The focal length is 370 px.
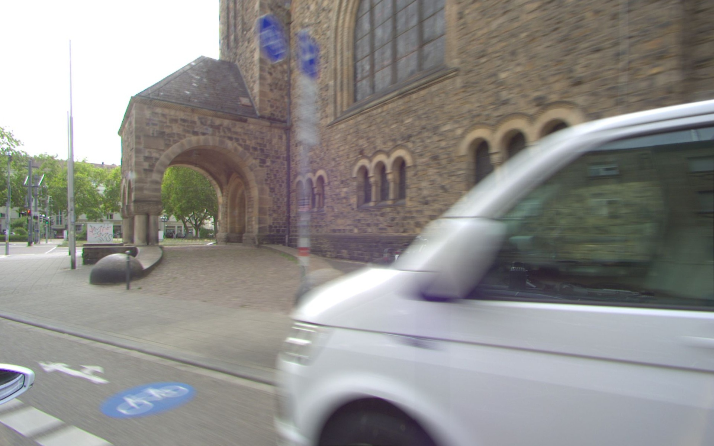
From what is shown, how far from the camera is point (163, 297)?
318 inches

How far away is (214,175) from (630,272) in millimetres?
23543

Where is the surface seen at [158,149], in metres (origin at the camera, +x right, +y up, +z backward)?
(-8.66, 3.37, -15.90)

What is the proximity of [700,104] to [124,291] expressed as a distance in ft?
33.7

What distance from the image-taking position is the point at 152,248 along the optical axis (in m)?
14.9

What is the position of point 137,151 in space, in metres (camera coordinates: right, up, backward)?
(-9.31, 3.19, -15.46)

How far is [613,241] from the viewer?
1297 mm

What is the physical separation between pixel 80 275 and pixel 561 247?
13.4m

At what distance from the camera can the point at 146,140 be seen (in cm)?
1562

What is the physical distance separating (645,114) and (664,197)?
62.1 inches

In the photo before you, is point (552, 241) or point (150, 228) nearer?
point (552, 241)

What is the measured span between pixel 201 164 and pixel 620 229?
944 inches

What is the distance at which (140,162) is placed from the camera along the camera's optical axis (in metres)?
15.5

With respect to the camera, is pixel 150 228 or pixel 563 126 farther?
pixel 150 228

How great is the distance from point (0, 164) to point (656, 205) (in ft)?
335

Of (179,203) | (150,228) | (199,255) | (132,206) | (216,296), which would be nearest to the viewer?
(216,296)

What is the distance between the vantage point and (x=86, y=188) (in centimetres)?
7712

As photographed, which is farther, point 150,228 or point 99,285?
point 150,228

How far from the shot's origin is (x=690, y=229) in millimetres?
2338

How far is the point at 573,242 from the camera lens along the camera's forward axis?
4.22ft

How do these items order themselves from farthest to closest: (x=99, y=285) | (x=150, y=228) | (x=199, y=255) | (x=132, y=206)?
(x=132, y=206), (x=150, y=228), (x=199, y=255), (x=99, y=285)

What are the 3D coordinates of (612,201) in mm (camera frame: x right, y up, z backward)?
(891, 96, -1275)

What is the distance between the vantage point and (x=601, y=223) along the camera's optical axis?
128 cm
